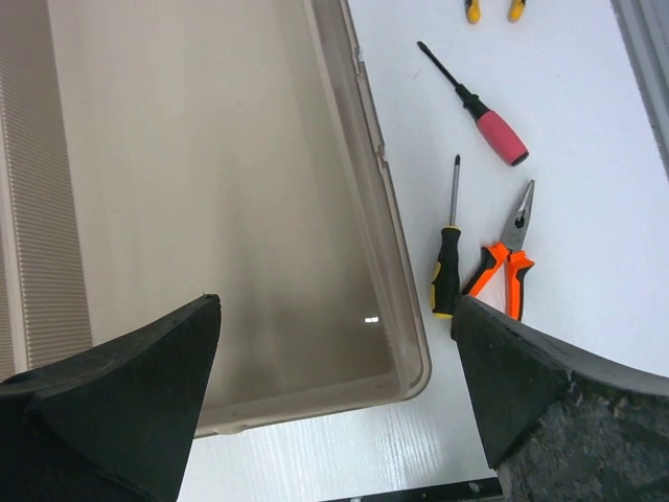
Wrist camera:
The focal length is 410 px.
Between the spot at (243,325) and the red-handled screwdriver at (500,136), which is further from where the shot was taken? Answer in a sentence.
The red-handled screwdriver at (500,136) is the more distant one.
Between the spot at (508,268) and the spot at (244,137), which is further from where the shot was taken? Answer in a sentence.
The spot at (508,268) is the more distant one.
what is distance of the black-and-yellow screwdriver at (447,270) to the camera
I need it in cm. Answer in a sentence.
I'd say 36.8cm.
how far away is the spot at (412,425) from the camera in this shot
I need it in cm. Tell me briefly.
Roughly 37.3cm.
